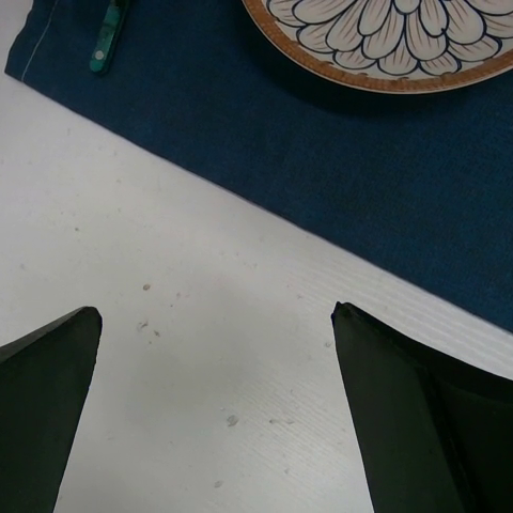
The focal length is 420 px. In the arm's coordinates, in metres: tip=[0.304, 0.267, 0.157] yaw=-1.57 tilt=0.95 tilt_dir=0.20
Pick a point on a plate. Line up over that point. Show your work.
Plate: pixel (372, 45)
Where the gripper would land: (276, 298)
Offset right in the image ≈ 0.062 m
Offset up in the image ≈ 0.147 m
Image right, in the arm's axes = (cos(yaw), sin(yaw)) = (cos(-1.57), sin(-1.57)) = (0.001, -1.000)
Image up, in the arm's axes = (-sin(yaw), cos(yaw)) = (1.000, 0.001)
Move = offset right * image right + offset up * image up = 0.062 * (0.001, -1.000) + 0.147 * (1.000, 0.001) = (0.147, -0.062) m
New position = tip + move = (0.304, 0.267) + (0.147, -0.062) = (0.451, 0.205) m
Length of the move = sqrt(0.147^2 + (-0.062)^2) = 0.160 m
Lined up to begin with (within 0.02 m)? 0.160 >= 0.02, so no
